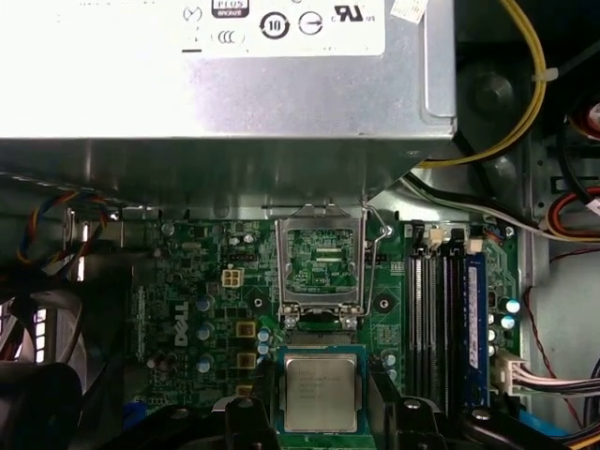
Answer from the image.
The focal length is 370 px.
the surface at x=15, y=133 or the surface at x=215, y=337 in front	surface at x=15, y=133
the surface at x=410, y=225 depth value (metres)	0.22
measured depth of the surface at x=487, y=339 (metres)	0.19
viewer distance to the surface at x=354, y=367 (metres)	0.15
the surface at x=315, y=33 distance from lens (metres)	0.08
